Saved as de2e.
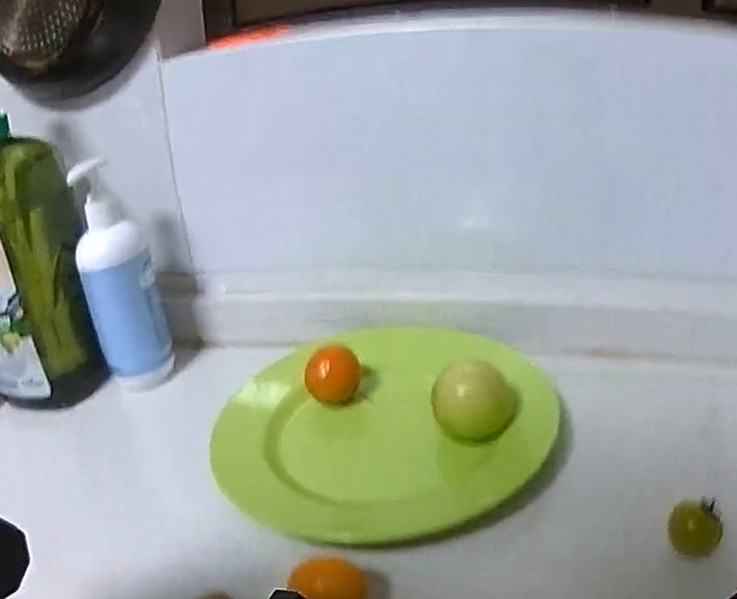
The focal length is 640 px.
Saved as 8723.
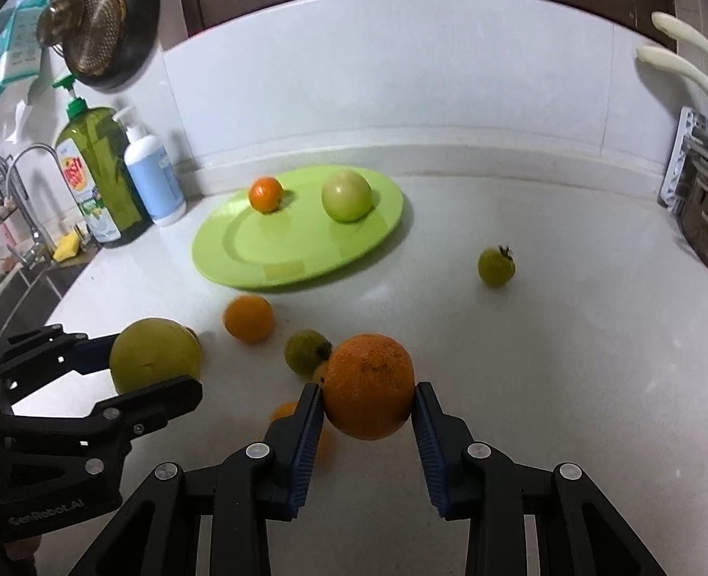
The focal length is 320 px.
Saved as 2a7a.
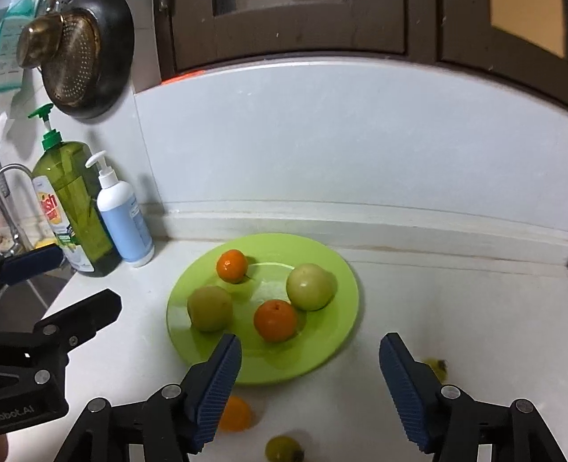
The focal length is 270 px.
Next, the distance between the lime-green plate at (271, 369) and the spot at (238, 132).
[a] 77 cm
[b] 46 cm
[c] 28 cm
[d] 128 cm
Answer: [c]
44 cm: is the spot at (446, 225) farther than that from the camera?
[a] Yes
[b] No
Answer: [b]
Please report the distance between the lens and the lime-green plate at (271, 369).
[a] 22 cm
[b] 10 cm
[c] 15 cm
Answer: [a]
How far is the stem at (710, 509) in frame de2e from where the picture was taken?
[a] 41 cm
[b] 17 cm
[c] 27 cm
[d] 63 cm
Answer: [c]
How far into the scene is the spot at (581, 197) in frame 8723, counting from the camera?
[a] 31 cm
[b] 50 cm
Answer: [a]
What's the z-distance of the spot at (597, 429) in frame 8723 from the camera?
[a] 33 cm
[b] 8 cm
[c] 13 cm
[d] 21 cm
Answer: [c]
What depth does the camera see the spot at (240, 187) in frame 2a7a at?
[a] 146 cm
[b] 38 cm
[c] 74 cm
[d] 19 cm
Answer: [b]
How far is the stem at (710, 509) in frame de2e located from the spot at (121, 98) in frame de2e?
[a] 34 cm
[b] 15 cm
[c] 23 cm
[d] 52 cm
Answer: [d]
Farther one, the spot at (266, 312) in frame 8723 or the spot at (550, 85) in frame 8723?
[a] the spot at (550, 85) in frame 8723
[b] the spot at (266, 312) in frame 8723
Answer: [a]
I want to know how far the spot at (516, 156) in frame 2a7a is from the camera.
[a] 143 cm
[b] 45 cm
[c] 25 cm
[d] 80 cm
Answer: [c]
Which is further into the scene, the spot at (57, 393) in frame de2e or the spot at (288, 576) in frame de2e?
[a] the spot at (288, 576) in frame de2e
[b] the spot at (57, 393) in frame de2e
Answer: [b]
